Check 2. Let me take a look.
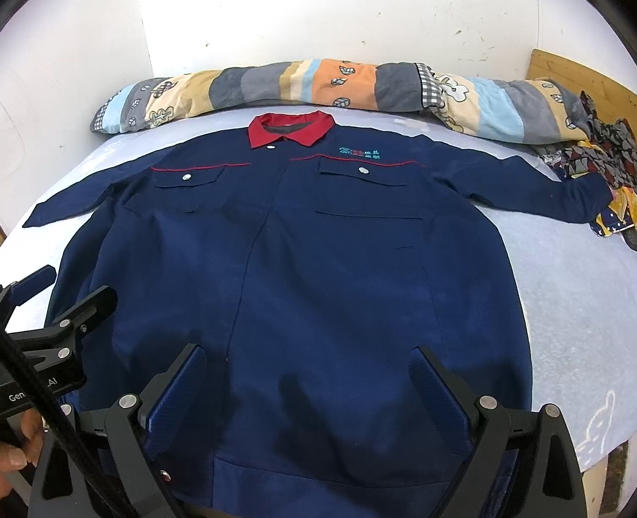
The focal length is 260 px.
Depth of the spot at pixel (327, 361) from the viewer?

Roughly 186 mm.

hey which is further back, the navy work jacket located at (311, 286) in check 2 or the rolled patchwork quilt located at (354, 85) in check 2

The rolled patchwork quilt is the farther one.

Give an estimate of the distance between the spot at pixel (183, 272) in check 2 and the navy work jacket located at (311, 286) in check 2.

Close to 133 mm.

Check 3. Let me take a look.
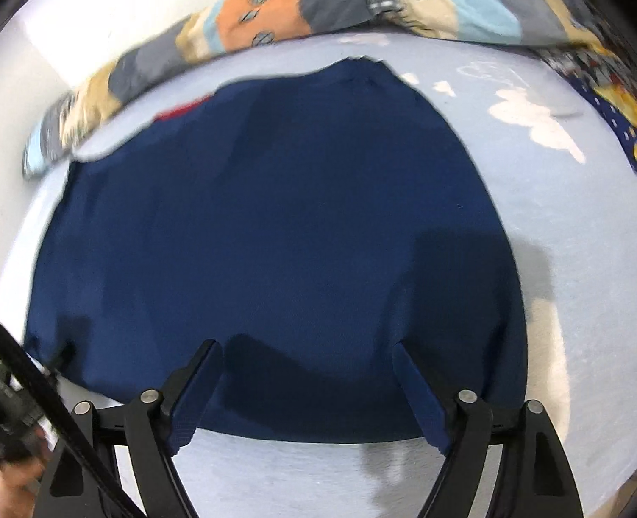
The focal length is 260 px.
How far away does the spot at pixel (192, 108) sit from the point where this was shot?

247 mm, roughly.

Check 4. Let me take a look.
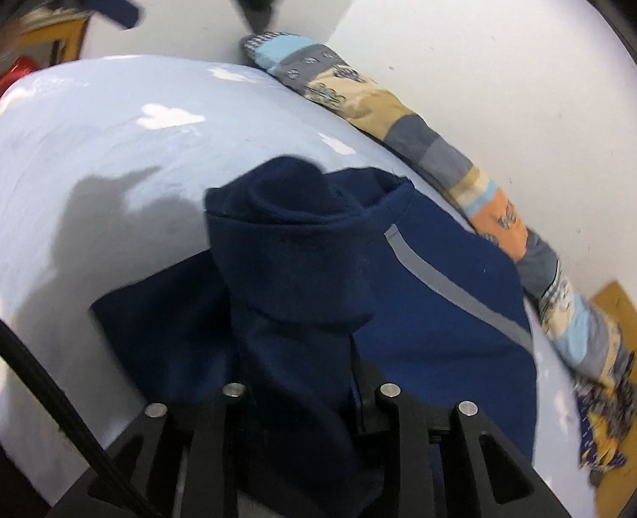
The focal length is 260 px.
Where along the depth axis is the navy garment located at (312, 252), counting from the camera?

Approximately 92 mm.

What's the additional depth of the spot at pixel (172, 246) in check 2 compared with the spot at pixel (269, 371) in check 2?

I'd say 80 mm.

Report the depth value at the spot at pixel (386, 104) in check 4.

The depth is 611 mm.

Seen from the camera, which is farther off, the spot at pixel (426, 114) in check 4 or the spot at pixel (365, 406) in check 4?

The spot at pixel (426, 114) in check 4 is the farther one.

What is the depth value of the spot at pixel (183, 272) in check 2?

It's roughly 242 mm from the lens.

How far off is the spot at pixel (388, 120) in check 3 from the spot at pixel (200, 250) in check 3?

I get 163 mm.

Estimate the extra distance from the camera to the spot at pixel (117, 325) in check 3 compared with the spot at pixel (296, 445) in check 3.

Depth difference is 41 mm.

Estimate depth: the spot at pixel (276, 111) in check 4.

I'd estimate 445 mm.

